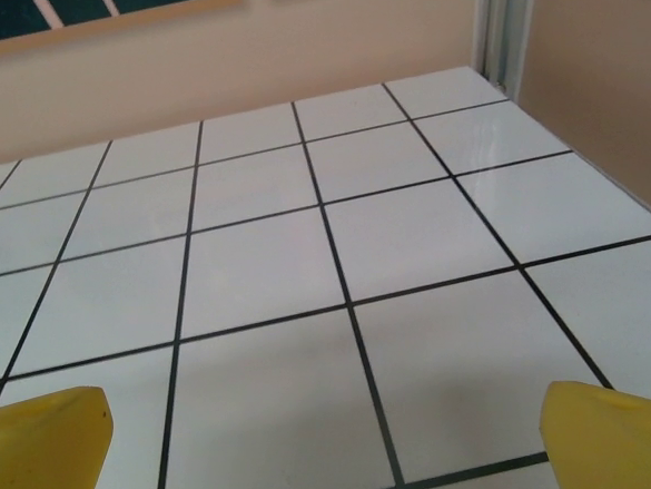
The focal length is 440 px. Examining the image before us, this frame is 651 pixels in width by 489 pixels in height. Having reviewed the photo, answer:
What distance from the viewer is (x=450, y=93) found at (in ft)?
1.429

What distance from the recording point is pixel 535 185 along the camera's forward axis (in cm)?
30.7

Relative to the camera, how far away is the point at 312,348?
0.230 meters

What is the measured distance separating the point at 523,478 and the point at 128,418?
0.180 m

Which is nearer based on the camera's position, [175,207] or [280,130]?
[175,207]

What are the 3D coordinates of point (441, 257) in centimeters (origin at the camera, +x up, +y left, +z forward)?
(-0.8, -7.0, 26.8)

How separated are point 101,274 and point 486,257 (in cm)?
25.3

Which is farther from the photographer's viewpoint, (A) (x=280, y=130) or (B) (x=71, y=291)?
(A) (x=280, y=130)

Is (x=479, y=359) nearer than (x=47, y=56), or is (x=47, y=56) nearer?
(x=479, y=359)

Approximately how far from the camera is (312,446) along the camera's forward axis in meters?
0.192

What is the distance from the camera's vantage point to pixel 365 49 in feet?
1.551

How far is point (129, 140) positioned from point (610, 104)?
44.9 cm

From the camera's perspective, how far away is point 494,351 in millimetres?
214

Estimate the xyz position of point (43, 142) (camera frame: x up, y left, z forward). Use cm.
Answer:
(11.2, 30.7, 46.8)

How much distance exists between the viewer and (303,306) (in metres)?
0.253

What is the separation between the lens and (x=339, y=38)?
1.511 ft

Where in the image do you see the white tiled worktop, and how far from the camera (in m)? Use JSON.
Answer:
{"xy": [260, 264], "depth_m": 0.284}
